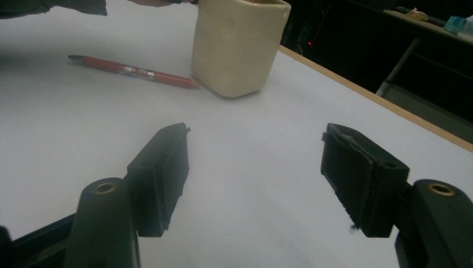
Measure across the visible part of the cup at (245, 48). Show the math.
Actual span ≈ 9.8 cm
Edges: (193, 43), (277, 51)
Apparent span = sqrt((277 - 193)^2 + (51 - 43)^2) = 84 px
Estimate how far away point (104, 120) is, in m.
0.215
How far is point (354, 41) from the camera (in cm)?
154.7
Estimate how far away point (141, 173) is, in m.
0.070
